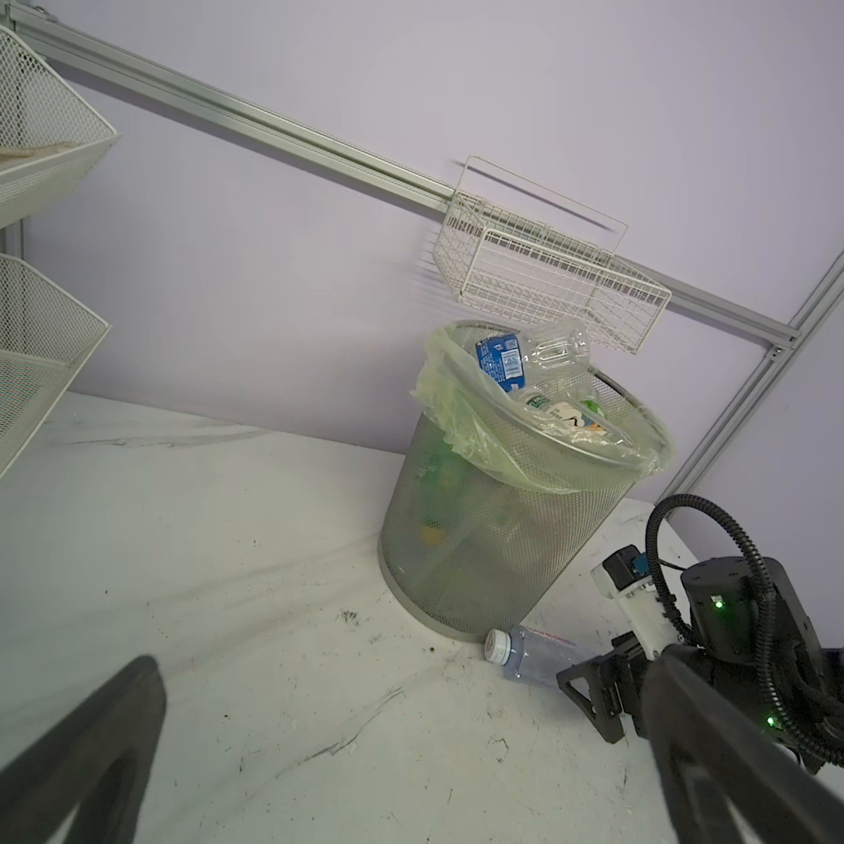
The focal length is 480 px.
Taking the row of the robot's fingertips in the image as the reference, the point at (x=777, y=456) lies above it.
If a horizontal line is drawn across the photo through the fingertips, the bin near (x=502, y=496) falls above it.
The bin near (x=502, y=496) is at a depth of 45.2 cm.
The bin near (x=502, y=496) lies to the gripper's right.
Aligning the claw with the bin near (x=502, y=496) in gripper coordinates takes 9.5 cm to the right and 18.0 cm down.
